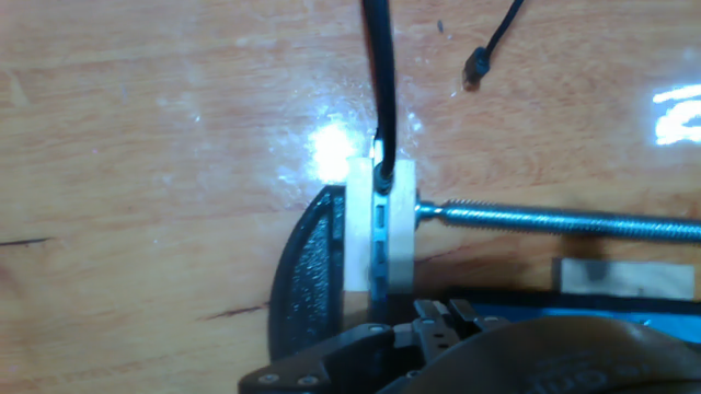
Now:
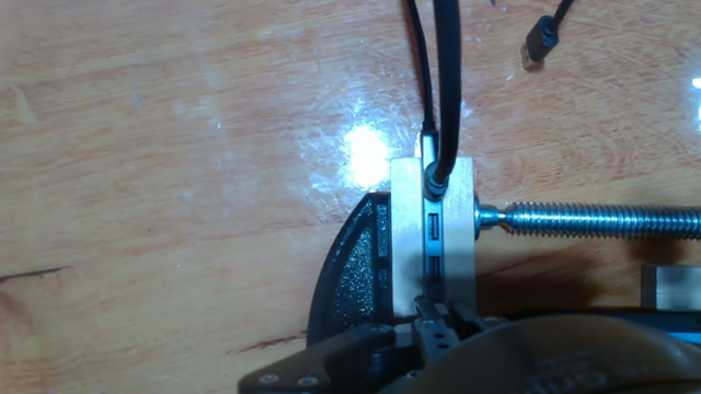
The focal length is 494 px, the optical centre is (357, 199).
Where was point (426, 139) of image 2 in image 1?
[378, 143]
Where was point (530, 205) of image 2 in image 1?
[463, 202]
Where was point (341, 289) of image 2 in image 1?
[300, 267]
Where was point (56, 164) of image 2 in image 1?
[45, 145]
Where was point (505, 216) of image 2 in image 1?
[441, 210]
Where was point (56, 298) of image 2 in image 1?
[40, 265]
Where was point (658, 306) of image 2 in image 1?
[560, 291]
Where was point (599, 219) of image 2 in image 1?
[520, 217]
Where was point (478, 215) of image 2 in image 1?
[418, 208]
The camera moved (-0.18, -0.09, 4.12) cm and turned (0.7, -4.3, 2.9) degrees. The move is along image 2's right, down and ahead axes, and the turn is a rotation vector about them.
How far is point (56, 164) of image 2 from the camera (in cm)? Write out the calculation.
Match in image 1: (45, 145)
Lens distortion: small
Without the rotation = (45, 145) rotated by (-0.7, 4.3, -2.9) degrees = (93, 168)
Shift in x = 93 - 56 = 37 px
Pixels from centre = 93 - 357 = -264 px
Depth = (focal length * move right - pixels from centre * move ahead) / shift = (494 * (-0.18) - (-264) * 4.12) / 37 = (-88.92 - (-1087.68)) / 37 = 998.76 / 37 = 27.0 cm
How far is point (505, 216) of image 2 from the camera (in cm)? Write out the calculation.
Match in image 1: (441, 210)
Lens distortion: small
Without the rotation = (441, 210) rotated by (-0.7, 4.3, -2.9) degrees = (480, 211)
Shift in x = 480 - 505 = -25 px
Pixels from centre = 480 - 357 = 123 px
Depth = (focal length * move right - pixels from centre * move ahead) / shift = (494 * (-0.18) - 123 * 4.12) / (-25) = (-88.92 - 506.76) / (-25) = -595.68 / (-25) = 23.8 cm
